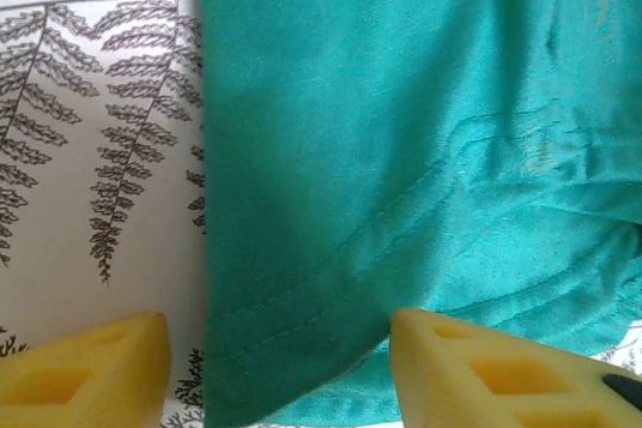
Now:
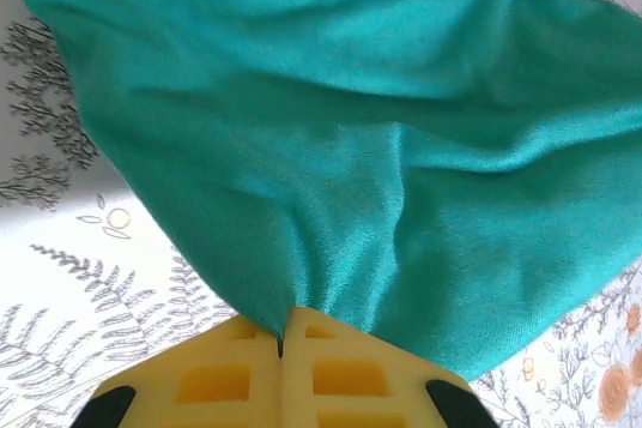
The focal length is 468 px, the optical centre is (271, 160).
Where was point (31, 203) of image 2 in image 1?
out of view
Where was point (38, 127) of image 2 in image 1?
out of view
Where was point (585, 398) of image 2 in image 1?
out of view
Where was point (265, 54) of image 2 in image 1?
out of view
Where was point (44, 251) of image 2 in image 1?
out of view
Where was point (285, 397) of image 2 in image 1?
on the gripper
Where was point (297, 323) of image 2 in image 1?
on the gripper
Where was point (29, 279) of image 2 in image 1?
out of view
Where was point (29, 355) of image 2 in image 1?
out of view
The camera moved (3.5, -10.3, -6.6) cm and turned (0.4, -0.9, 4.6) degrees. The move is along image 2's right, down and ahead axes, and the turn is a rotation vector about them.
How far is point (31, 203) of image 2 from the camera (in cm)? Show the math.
Match in image 1: out of view, so can't triangulate
Depth ≈ 14.8 cm
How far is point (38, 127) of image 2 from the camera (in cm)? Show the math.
Match in image 1: out of view, so can't triangulate
Depth ≈ 15.0 cm
